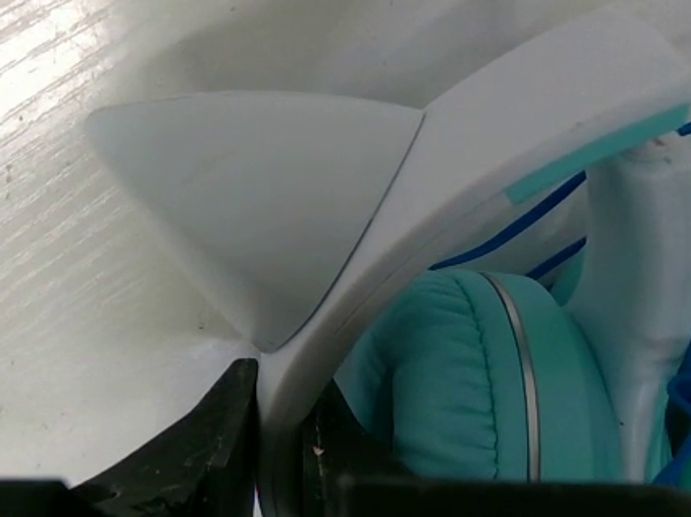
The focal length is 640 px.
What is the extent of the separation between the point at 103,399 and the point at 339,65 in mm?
99

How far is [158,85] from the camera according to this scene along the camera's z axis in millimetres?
131

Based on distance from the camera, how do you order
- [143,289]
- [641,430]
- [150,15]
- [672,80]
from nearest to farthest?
1. [672,80]
2. [641,430]
3. [150,15]
4. [143,289]

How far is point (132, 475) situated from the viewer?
0.078 metres

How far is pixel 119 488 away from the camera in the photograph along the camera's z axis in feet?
0.238

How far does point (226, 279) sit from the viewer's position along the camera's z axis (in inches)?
3.97

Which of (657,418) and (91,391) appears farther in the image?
(91,391)

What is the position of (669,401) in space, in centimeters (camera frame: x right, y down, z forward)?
(5.4, 2.4, 10.7)

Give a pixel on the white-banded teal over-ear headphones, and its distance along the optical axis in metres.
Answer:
(453, 386), 0.103 metres

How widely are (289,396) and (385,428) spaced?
0.73 inches

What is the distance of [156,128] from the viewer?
10.1 centimetres

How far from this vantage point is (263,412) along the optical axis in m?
0.107

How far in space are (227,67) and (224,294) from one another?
0.055 m

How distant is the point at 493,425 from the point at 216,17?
0.307 ft

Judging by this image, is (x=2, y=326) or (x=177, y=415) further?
(x=177, y=415)

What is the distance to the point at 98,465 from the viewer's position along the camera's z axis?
0.541 feet

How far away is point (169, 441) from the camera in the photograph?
0.093 metres

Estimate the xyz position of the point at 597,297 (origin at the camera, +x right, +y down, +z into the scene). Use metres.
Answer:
(0.042, 0.007, 0.109)
